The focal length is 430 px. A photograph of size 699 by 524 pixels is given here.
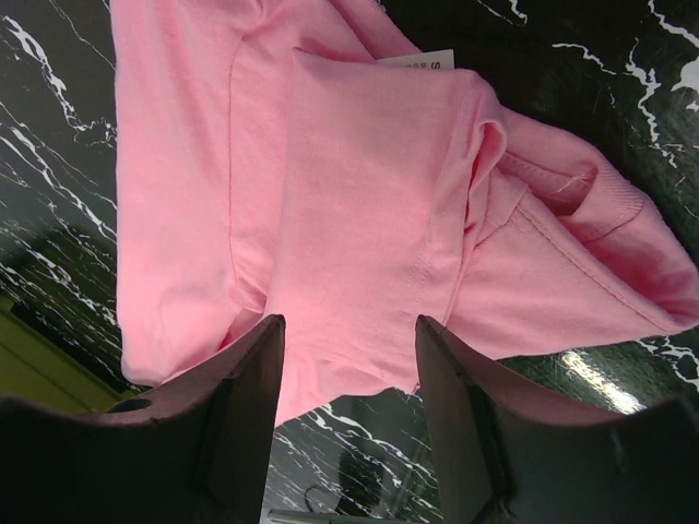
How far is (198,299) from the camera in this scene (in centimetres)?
35.0

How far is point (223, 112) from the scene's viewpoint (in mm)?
194

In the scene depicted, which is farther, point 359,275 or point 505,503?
point 359,275

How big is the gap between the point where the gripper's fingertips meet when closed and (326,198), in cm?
6.5

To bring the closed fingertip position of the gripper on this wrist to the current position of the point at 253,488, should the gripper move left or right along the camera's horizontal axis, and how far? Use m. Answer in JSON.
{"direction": "left", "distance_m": 0.023}

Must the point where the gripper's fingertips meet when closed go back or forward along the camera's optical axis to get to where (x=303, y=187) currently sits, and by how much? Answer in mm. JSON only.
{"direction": "forward", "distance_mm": 39}

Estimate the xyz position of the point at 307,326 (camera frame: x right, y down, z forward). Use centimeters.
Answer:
(-2.9, 3.8, 26.8)

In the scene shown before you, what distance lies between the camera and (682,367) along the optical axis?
181 millimetres

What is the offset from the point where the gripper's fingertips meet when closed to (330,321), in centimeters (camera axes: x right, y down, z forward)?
(-1.2, 1.3, 10.2)

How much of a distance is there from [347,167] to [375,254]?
4.7 centimetres

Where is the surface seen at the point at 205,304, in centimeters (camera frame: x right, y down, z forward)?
(-12.1, 3.1, 35.0)

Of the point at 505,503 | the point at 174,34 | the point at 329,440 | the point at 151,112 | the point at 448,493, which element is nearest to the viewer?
the point at 505,503

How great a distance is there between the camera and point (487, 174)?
0.145 meters

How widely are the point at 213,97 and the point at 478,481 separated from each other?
0.181 m

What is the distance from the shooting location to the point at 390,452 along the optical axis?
393mm

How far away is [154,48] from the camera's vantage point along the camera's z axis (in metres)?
0.186

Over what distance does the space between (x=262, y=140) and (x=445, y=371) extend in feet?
0.459

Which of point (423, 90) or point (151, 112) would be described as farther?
point (151, 112)

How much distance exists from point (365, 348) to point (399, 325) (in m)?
0.037

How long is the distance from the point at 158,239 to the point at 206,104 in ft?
0.479

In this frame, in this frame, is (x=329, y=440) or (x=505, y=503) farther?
(x=329, y=440)

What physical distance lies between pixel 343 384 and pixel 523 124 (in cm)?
20.9

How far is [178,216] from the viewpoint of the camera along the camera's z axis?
10.81 inches

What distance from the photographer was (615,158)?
0.138m

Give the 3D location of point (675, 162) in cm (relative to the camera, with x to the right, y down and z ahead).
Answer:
(10.0, -3.2, 13.1)

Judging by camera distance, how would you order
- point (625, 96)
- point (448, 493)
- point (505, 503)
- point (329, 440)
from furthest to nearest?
point (329, 440) → point (625, 96) → point (448, 493) → point (505, 503)

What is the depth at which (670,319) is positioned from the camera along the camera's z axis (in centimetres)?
14.4
